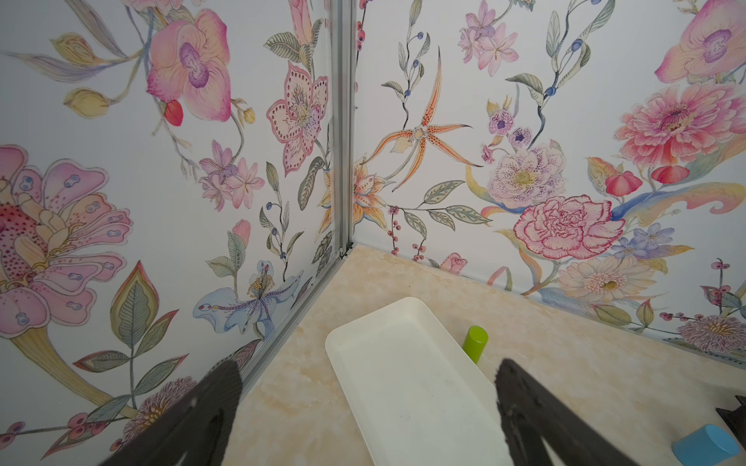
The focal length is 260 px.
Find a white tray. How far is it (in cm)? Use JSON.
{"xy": [420, 395], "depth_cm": 38.4}
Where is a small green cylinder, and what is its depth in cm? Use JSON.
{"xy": [478, 337], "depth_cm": 40.1}
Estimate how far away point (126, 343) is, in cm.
26.3
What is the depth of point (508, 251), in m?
0.547
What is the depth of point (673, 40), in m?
0.330
